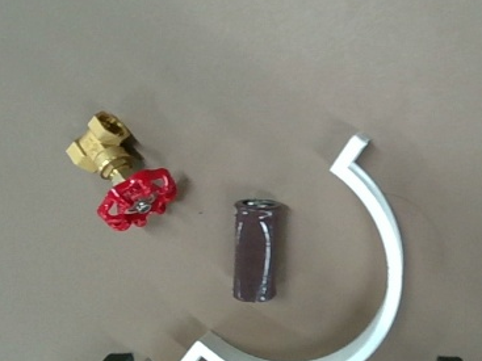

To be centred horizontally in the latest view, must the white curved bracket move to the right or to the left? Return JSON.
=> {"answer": "left"}
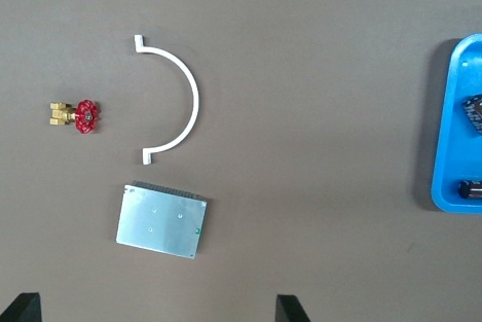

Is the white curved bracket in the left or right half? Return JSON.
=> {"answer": "left"}
